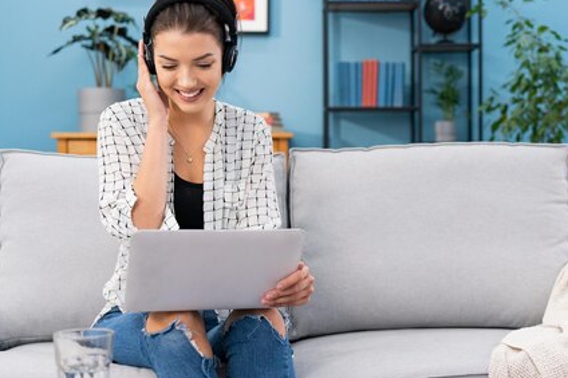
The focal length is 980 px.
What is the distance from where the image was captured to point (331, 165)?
93.4 inches

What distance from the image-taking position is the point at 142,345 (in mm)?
1850

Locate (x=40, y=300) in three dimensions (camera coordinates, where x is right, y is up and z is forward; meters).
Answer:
(-0.54, -0.25, 2.22)

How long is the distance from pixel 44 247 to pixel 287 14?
8.64ft

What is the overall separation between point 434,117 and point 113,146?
2.94 metres

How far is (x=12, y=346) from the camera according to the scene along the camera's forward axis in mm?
2253

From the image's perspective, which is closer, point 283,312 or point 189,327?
point 189,327

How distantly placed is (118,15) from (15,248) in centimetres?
223

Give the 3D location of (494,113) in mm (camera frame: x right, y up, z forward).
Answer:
(1011, 362, 4628)

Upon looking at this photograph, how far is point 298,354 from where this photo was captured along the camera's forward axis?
2094mm

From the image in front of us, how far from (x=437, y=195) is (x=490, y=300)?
0.28 meters

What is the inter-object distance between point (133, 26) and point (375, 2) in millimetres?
1143

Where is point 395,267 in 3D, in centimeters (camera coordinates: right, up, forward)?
(26, -18, 227)

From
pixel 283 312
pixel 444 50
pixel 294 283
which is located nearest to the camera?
pixel 294 283

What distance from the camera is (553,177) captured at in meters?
2.37

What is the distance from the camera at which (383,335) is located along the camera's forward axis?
2194mm

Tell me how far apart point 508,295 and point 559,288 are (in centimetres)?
13

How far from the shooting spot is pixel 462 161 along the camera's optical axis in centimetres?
237

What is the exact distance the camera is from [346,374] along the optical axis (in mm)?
1892

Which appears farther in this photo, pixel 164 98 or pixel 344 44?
pixel 344 44

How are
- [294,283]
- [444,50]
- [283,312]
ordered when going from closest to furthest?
[294,283] < [283,312] < [444,50]

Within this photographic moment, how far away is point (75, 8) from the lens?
183 inches

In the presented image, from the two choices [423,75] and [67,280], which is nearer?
[67,280]
